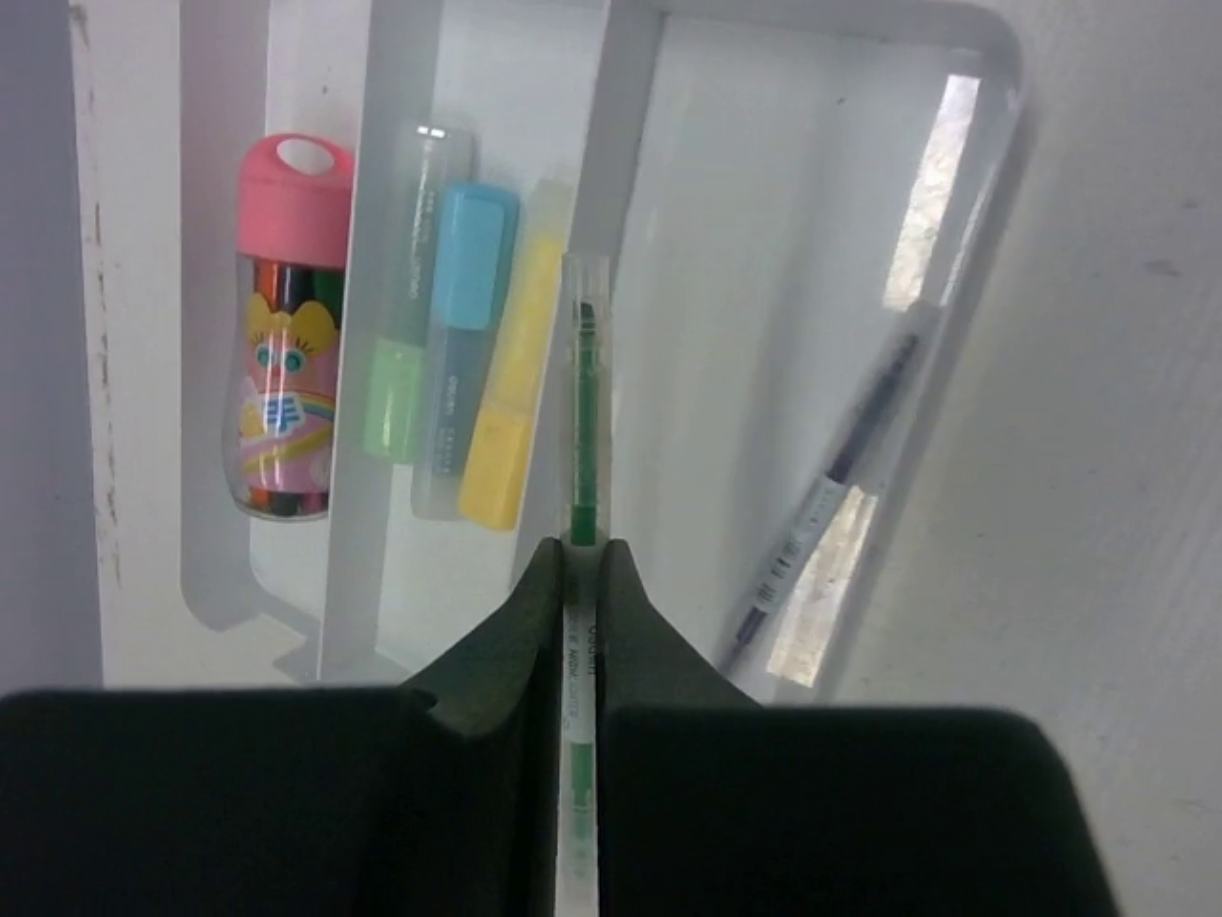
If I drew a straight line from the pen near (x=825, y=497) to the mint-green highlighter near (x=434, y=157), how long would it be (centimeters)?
16.8 cm
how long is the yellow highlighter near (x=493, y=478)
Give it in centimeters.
11.6 cm
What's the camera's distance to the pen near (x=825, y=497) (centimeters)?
22.0 cm
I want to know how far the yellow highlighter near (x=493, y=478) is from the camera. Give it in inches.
10.1 in
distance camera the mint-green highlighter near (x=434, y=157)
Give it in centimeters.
24.6 cm
